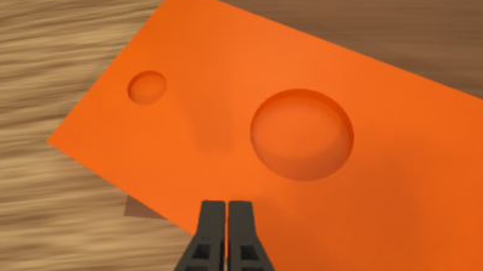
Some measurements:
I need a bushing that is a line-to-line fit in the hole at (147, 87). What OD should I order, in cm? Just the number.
2.2
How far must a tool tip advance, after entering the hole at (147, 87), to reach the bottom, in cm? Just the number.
0.4
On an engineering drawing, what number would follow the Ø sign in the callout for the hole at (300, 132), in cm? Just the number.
4.9
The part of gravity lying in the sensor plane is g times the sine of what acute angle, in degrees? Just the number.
24
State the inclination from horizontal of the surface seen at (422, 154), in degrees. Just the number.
0
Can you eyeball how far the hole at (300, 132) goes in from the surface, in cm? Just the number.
0.8
